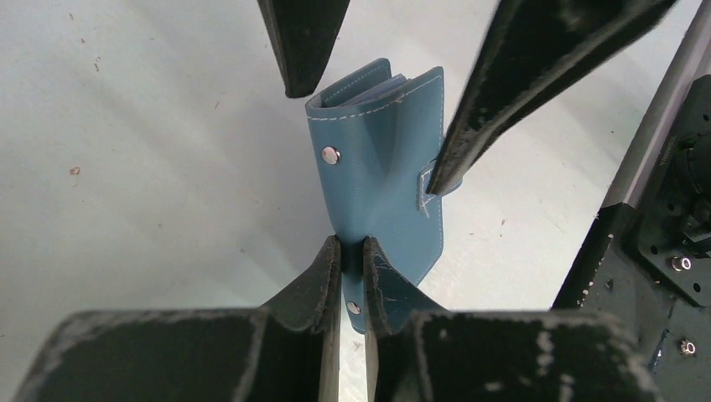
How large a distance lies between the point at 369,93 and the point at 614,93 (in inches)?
9.92

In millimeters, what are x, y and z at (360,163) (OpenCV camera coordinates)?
(1, -13, 125)

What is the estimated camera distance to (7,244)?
156mm

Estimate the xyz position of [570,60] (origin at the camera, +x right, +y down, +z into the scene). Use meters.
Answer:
(0.038, -0.025, 0.063)

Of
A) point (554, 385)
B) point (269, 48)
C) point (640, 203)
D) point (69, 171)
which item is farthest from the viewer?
point (640, 203)

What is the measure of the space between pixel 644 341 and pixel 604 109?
17.0cm

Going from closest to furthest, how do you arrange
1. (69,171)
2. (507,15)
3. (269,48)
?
(507,15) → (69,171) → (269,48)

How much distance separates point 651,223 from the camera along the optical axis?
24.7 cm

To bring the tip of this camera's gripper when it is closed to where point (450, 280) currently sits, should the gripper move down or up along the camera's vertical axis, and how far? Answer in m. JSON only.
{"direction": "down", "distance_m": 0.027}

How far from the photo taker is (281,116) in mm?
205

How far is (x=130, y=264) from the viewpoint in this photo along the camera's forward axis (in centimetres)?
16.7

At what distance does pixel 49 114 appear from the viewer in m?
0.173

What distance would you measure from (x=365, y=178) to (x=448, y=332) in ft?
0.325

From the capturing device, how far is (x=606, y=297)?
232mm

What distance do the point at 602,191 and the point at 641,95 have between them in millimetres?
107

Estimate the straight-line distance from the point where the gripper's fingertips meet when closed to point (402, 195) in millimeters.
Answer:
30

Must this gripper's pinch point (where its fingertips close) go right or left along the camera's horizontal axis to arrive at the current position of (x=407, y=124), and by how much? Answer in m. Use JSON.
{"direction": "right", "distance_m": 0.021}

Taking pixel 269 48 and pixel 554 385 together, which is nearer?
pixel 554 385

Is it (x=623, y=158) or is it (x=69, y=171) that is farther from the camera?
(x=623, y=158)

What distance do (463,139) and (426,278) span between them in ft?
0.417

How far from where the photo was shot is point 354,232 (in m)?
0.136

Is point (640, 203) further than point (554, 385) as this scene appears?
Yes

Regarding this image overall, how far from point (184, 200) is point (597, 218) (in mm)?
267

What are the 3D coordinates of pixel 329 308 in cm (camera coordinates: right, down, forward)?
(-0.6, 2.3, 7.8)

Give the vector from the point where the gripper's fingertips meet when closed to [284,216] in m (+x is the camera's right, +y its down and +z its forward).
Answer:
(-0.037, -0.010, 0.042)

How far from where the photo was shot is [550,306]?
0.728ft

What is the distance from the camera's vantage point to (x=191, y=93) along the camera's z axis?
195mm
